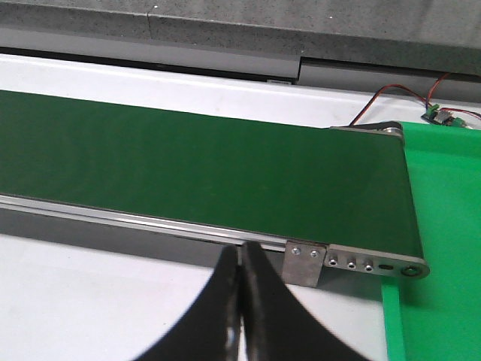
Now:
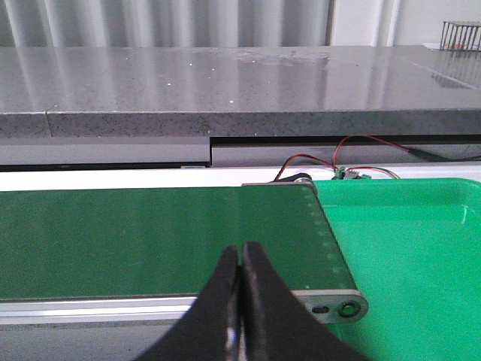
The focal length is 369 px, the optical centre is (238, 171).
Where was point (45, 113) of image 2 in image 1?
[146, 15]
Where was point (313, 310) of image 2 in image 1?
[379, 266]
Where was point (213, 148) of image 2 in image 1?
[303, 65]
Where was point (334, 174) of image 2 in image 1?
[425, 110]
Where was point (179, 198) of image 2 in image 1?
[270, 133]
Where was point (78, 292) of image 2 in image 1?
[188, 215]
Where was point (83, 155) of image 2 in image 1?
[178, 58]
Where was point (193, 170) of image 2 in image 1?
[279, 86]
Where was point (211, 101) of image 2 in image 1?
[309, 15]
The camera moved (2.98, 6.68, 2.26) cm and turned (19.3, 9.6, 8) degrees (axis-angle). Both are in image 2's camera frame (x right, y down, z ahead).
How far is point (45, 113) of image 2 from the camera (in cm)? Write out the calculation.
In image 1: (146, 15)
Lens distortion: small
With the camera's turn undone = (146, 15) rotated by (-19.3, -9.6, -8) degrees = (74, 161)
Parallax in y = 161 - 113 = 48 px
Pixels from centre = 161 - 171 = -10 px
Depth = (focal length × move down - pixels from centre × move ahead) / parallax = (369 × 6.68 - (-10) × 2.26) / 48 = (2464.92 - (-22.6)) / 48 = 2487.52 / 48 = 51.8 cm
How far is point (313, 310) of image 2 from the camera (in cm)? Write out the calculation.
In image 1: (379, 266)
Lens distortion: small
With the camera's turn undone = (379, 266) rotated by (-19.3, -9.6, -8) degrees = (348, 387)
Parallax in y = 387 - 310 = 77 px
Pixels from centre = 387 - 171 = 216 px
Depth = (focal length × move down - pixels from centre × move ahead) / parallax = (369 × 6.68 - 216 × 2.26) / 77 = (2464.92 - 488.16) / 77 = 1976.76 / 77 = 25.7 cm
